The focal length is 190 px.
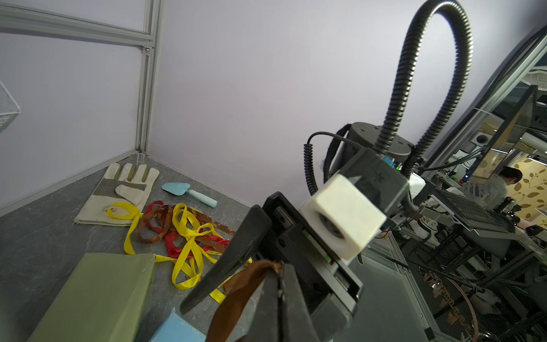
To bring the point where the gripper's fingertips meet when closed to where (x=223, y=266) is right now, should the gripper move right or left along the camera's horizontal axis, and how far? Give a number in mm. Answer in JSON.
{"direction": "left", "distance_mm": 34}

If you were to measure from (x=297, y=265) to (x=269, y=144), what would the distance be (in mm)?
590

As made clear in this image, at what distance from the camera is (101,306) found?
336 millimetres

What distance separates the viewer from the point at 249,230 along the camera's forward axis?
0.140 meters

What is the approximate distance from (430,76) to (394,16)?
0.191 metres

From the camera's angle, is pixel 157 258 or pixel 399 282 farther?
pixel 399 282

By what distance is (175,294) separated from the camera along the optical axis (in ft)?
1.479

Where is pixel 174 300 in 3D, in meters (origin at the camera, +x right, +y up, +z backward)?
(-0.233, -0.284, -0.441)

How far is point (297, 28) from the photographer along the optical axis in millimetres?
559

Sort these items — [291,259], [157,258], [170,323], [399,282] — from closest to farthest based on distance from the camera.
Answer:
[291,259] → [170,323] → [157,258] → [399,282]

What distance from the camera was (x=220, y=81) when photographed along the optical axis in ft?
2.135

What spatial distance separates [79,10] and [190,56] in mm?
258

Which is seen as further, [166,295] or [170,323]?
[166,295]

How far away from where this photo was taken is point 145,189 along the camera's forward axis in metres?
0.638

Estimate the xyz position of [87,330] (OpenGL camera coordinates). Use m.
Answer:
(-0.303, -0.244, -0.309)

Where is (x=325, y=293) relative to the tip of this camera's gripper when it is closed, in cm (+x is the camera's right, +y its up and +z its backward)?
(3.2, -2.4, -2.7)

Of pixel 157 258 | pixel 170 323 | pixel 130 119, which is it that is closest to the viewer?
pixel 170 323

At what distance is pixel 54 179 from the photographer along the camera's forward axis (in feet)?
1.763

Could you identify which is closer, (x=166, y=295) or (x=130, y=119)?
(x=166, y=295)

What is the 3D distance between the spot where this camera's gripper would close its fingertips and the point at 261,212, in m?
0.057

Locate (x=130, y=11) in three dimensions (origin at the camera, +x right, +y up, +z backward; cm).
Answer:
(-41.9, 42.3, -55.1)

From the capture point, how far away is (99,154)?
64.4 cm

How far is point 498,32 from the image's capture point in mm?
488

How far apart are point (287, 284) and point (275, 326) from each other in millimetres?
18

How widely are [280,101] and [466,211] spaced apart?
2.042 ft

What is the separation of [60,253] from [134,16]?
61.6 cm

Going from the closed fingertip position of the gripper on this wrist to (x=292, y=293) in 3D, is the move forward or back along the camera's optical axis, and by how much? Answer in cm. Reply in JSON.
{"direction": "back", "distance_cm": 2.2}
